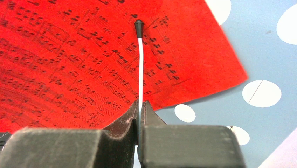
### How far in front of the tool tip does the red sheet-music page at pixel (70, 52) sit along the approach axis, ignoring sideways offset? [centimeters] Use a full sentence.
The forward offset of the red sheet-music page at pixel (70, 52) from the gripper's fingertips along the tool axis is 3.6 cm.

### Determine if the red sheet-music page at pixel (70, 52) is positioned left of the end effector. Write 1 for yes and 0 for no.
1

